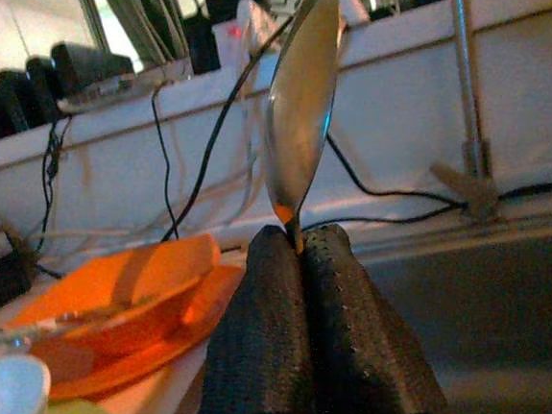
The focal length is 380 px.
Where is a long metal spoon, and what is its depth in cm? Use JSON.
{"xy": [300, 103], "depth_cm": 10.3}
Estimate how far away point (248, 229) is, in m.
0.54
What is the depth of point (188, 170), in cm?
52.2
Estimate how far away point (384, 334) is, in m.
0.06
